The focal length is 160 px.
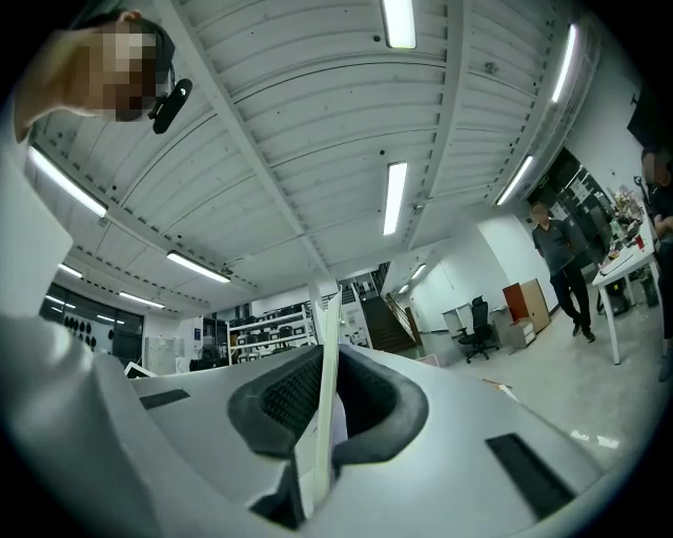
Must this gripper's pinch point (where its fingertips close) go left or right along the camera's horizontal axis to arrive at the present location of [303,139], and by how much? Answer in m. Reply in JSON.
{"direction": "left", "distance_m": 0.299}

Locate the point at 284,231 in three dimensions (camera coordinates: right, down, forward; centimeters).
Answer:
(-79.2, -54.9, 241.9)

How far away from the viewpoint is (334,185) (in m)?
1.885

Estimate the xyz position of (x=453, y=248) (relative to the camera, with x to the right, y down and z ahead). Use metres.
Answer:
(2.947, -0.442, 3.381)

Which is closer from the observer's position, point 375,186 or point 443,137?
point 443,137

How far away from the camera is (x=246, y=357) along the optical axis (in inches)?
121.27

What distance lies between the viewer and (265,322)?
318.9 centimetres

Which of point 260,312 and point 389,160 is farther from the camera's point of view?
point 260,312

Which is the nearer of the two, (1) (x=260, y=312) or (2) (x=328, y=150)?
(2) (x=328, y=150)

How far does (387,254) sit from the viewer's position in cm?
362.3

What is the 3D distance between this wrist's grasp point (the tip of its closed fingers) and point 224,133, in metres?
1.845

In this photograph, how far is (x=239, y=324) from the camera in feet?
11.177

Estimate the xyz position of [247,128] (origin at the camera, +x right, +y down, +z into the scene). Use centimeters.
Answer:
(-77.6, -123.3, 104.6)

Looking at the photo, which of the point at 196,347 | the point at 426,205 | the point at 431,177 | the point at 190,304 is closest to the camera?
the point at 431,177

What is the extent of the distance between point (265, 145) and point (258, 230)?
4.184 feet

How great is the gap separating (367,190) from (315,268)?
2.249m

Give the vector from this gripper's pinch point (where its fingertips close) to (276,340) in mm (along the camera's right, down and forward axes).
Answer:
(-1208, 1501, 2910)

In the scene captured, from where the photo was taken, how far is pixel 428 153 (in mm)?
1633

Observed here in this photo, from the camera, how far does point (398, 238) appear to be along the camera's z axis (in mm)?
3364

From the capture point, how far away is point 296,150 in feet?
4.558

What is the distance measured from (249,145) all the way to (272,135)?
275 mm

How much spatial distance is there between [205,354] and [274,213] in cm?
622.1

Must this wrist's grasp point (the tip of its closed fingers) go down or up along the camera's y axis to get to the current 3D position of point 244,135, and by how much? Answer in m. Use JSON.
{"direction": "up", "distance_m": 1.125}

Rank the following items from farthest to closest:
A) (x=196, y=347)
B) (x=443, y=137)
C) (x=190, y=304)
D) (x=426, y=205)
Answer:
(x=196, y=347) → (x=190, y=304) → (x=426, y=205) → (x=443, y=137)

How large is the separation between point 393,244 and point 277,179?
2.870 metres

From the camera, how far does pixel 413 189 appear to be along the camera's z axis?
2176mm

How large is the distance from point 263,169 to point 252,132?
1.220ft
